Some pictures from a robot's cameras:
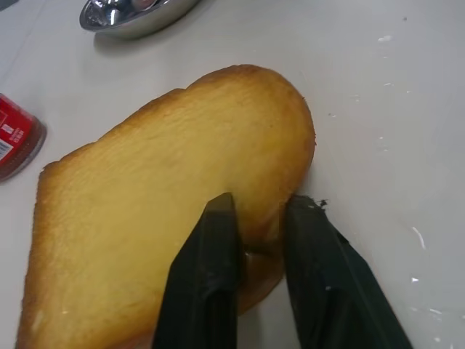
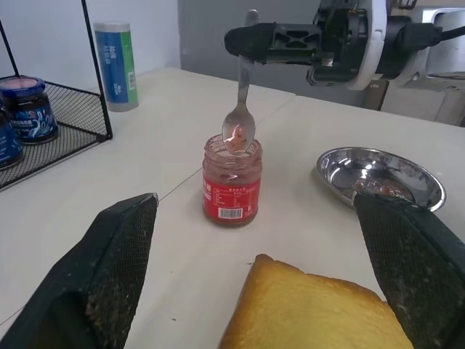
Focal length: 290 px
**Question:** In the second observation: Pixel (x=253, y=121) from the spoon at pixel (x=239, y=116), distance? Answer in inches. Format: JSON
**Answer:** {"answer_in": 0.5}

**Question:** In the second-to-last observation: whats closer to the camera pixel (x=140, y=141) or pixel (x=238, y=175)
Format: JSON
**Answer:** {"answer": "pixel (x=238, y=175)"}

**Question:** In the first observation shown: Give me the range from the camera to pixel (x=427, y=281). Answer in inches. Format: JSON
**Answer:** {"answer_in": 3.2}

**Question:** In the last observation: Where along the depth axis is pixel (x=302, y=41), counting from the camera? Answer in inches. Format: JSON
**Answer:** {"answer_in": 8.3}

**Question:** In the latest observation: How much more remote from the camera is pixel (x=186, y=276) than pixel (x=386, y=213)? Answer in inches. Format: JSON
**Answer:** {"answer_in": 6.0}

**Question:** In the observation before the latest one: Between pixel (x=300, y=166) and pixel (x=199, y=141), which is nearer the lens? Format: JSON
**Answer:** {"answer": "pixel (x=300, y=166)"}

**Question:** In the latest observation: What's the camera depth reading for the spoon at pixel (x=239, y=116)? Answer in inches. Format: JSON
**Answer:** {"answer_in": 9.3}

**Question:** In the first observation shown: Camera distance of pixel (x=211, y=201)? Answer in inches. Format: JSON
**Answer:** {"answer_in": 3.7}

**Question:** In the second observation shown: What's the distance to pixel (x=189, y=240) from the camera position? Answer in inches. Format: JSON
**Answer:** {"answer_in": 10.5}

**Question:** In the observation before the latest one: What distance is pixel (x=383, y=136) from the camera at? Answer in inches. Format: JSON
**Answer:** {"answer_in": 4.3}

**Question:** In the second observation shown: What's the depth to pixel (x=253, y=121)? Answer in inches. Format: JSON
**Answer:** {"answer_in": 9.6}

